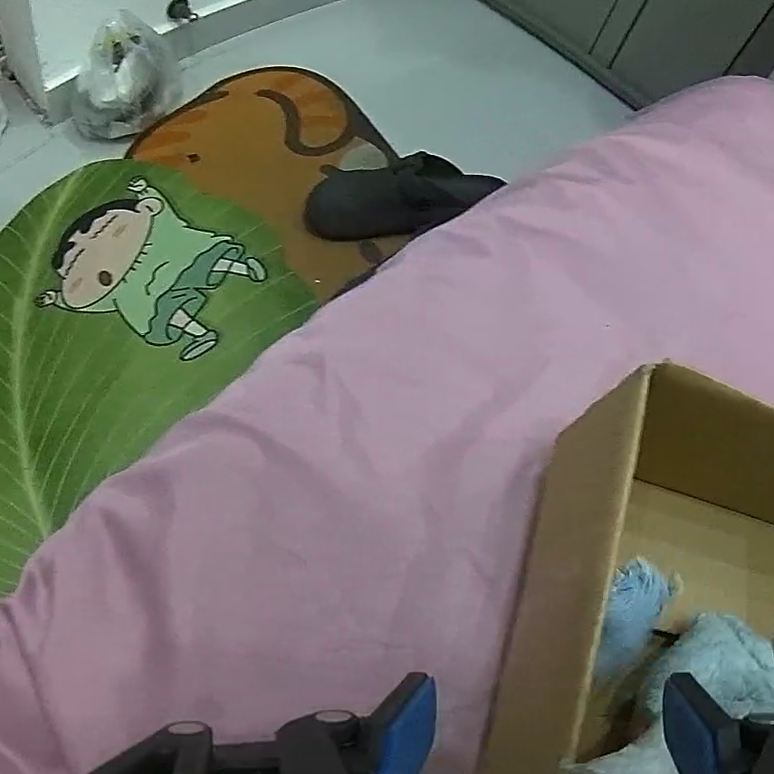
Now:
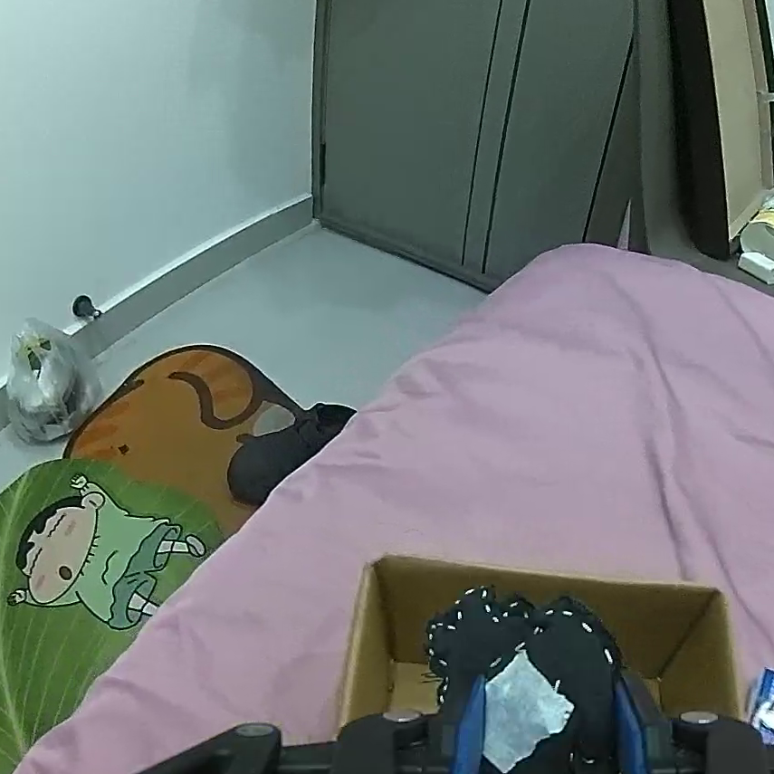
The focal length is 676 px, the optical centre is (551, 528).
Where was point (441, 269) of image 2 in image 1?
[565, 52]
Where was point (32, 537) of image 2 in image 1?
[74, 236]
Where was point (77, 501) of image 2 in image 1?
[132, 204]
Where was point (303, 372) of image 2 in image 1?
[403, 118]
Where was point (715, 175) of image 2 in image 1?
out of view
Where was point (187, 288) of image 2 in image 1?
[293, 9]
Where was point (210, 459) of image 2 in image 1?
[288, 184]
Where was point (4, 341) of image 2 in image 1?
[85, 33]
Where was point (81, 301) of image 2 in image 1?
[178, 3]
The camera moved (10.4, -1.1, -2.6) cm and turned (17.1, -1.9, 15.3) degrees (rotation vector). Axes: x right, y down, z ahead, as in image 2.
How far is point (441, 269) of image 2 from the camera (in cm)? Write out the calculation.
Same point in image 1: (565, 52)
Lens distortion: too large to triangulate
Estimated depth ~ 140.7 cm
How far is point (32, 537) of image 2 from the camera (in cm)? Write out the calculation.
Same point in image 1: (74, 236)
Lens distortion: too large to triangulate
Estimated depth ~ 81.4 cm
